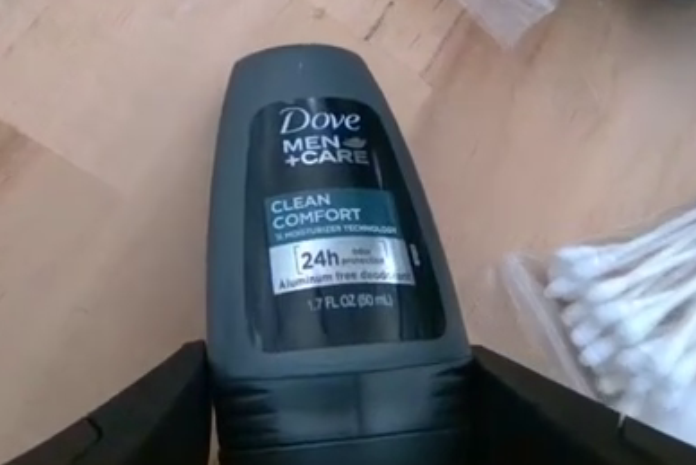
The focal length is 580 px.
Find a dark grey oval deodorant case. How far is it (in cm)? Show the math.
Location: (336, 329)
Opposite edges: (208, 324), (460, 315)
Size in the image = √((460 − 208)² + (324 − 315)²) = 252 px
True size ≈ 4.3 cm
Depth = focal length × true size ÷ size in the image = 580 × 4.3 ÷ 252 = 9.9 cm
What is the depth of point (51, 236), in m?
0.12
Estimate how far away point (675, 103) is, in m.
0.15
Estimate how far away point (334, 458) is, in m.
0.09
